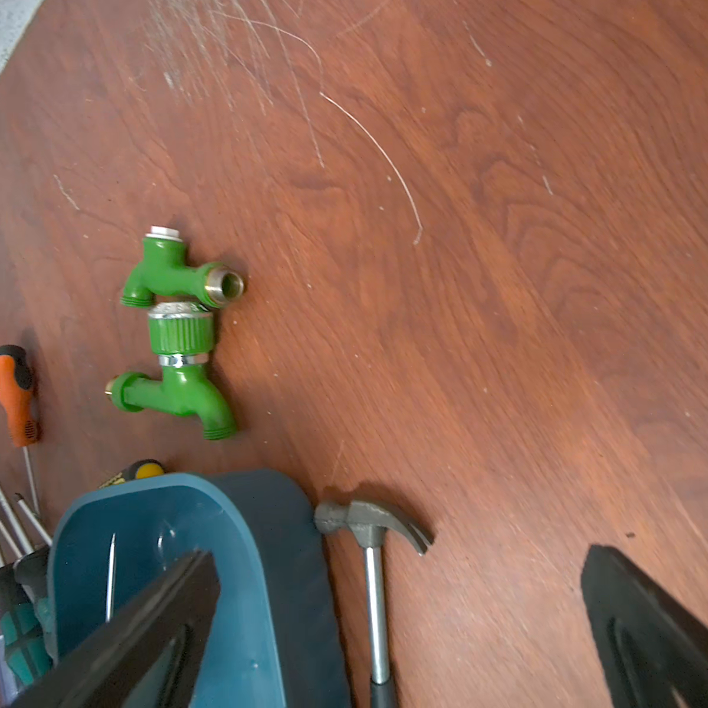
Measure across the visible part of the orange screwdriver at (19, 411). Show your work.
Actual size ≈ 13.8 cm
Edges: (7, 345), (39, 512)
Size in pixels = √((39 - 7)² + (512 - 345)²) = 170 px
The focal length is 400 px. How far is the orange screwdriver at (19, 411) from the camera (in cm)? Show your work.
Distance from the camera = focal length · actual size / size in pixels = 400 · 13.8 / 170 = 32.5 cm
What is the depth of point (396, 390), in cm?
21.7
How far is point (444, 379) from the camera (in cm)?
20.7
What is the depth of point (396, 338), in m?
0.218
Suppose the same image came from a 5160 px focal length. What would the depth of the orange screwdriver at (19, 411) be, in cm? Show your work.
Distance from the camera = focal length · actual size / size in pixels = 5160 · 13.8 / 170 = 418.9 cm
